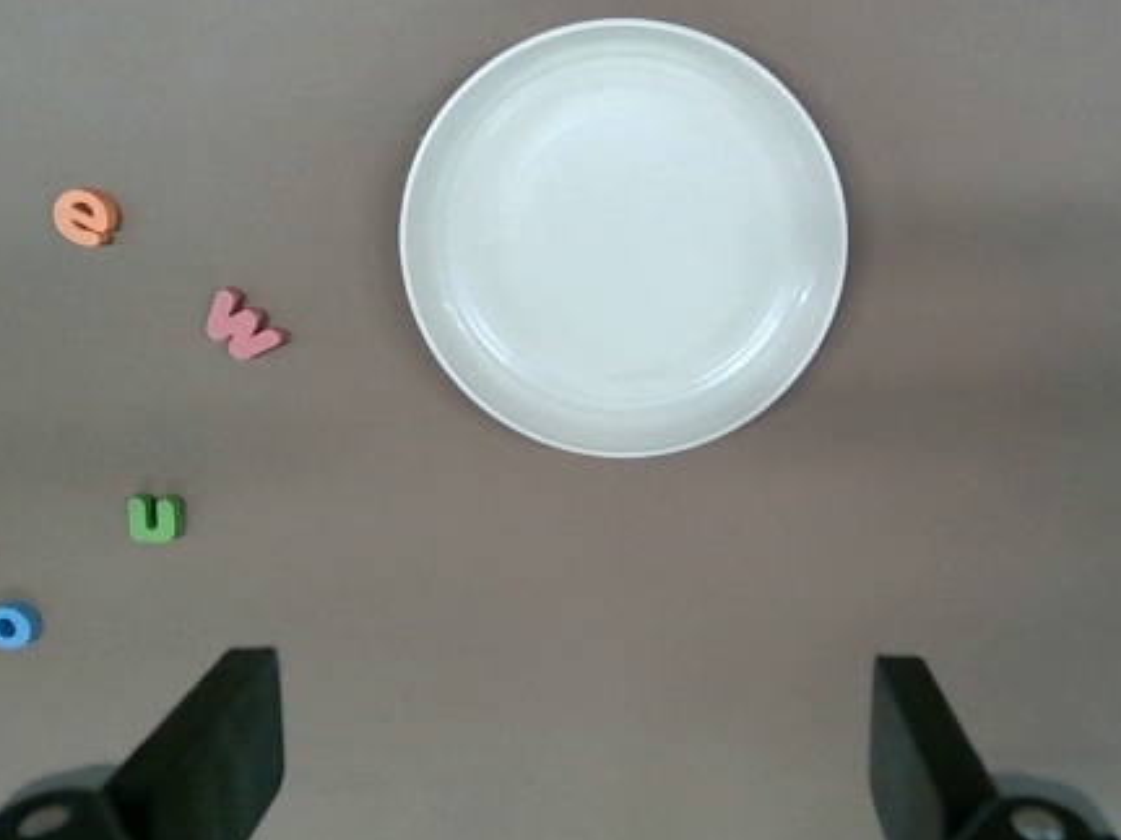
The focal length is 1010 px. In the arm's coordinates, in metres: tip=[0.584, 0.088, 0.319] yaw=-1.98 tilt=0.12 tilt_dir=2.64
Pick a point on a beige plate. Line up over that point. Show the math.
Beige plate: at (620, 240)
Where the gripper would land: (628, 283)
Error right in the image ~ -0.003 m
Error up in the image ~ 0.020 m
Image right, in the arm's axes = (cos(yaw), sin(yaw)) = (cos(-1.98), sin(-1.98)) = (-0.398, -0.917)
Image up, in the arm's axes = (-sin(yaw), cos(yaw)) = (0.917, -0.398)
Move = error right * image right + error up * image up = -0.003 * (-0.398, -0.917) + 0.020 * (0.917, -0.398) = (0.020, -0.005) m
Target = tip + move = (0.584, 0.088) + (0.020, -0.005) = (0.604, 0.083) m
Length of the move = sqrt(0.020**2 + (-0.005)**2) = 0.021 m
Lined up to begin with (within 0.02 m)? 0.021 >= 0.02, so no
